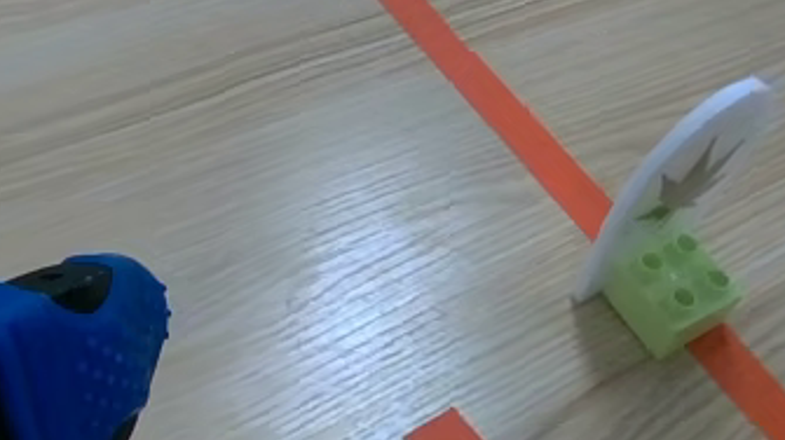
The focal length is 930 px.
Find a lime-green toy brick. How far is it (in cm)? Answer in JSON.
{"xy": [671, 291], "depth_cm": 30.0}
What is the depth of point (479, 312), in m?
0.31
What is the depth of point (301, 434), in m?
0.28
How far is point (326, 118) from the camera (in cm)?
36.2
